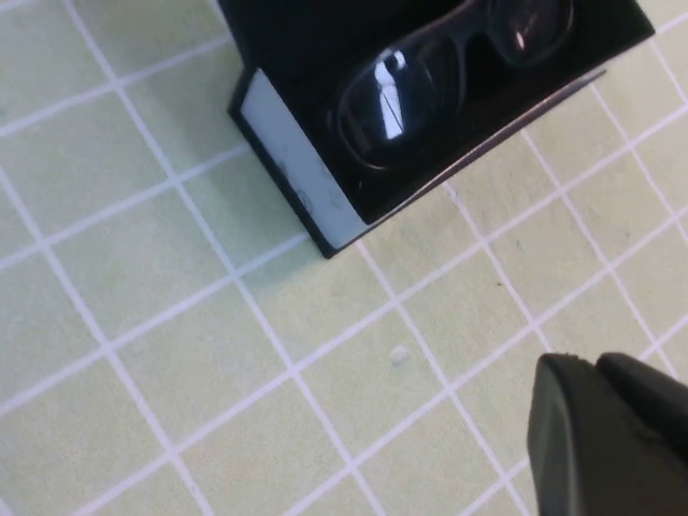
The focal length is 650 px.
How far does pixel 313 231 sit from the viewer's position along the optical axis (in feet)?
0.77

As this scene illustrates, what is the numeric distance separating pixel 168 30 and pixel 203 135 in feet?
0.14

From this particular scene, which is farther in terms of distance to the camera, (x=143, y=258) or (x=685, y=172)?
(x=685, y=172)

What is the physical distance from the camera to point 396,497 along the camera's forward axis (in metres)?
0.23

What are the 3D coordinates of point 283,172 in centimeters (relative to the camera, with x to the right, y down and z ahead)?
(-2.0, -3.4, 23.1)

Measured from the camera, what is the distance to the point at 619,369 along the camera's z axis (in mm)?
103

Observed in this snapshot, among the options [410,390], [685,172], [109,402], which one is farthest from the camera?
[685,172]

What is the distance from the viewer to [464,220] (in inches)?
10.30

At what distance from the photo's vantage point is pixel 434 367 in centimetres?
24.4

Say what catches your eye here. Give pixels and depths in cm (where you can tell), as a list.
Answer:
- case [296, 177]: 22.5 cm
- glasses [430, 75]

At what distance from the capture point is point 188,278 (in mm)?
223

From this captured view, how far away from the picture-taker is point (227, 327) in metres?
0.22

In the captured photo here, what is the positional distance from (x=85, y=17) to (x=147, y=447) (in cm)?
15.2

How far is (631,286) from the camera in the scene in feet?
0.92

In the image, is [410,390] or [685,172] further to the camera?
[685,172]

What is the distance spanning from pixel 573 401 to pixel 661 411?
0.037 feet

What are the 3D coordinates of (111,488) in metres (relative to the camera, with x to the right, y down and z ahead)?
(-0.071, 0.068, 0.202)

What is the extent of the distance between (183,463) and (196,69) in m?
0.14
